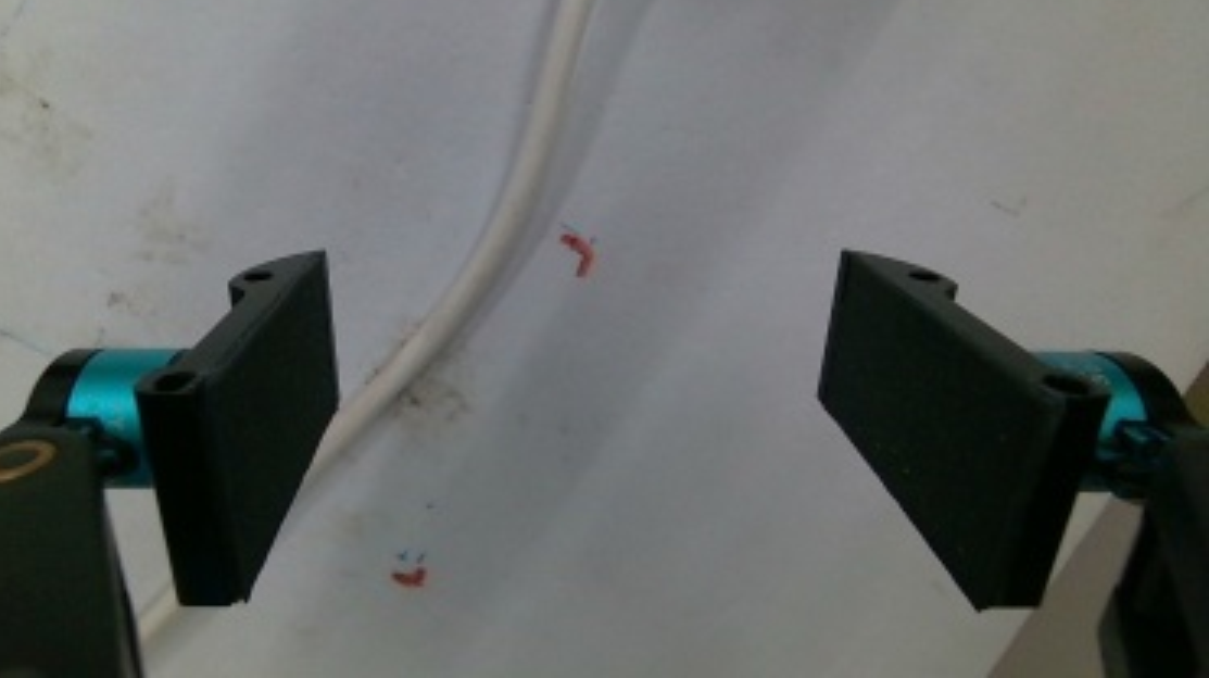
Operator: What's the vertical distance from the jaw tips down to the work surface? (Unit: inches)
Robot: 2.5 in.
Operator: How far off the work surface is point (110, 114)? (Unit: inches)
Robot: 0.0 in.
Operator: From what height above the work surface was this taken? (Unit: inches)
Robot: 6.9 in.
